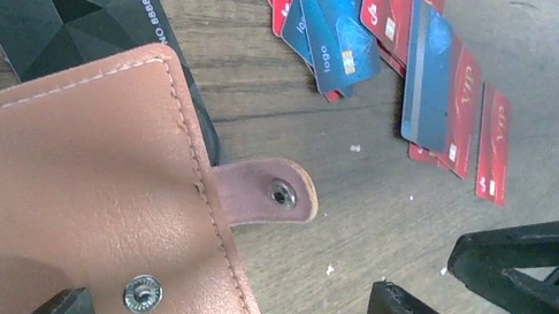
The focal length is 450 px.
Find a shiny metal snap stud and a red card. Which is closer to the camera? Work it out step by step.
Shiny metal snap stud: pixel (144, 292), depth: about 10.3 cm
Red card: pixel (496, 106), depth: about 34.2 cm
Depths: 10.3 < 34.2
Closer to the camera: shiny metal snap stud
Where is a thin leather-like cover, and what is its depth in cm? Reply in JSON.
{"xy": [6, 198], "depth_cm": 9.2}
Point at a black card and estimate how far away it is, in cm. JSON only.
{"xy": [54, 24], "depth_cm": 12.7}
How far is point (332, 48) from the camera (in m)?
0.21
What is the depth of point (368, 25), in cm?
22.6
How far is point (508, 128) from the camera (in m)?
0.36
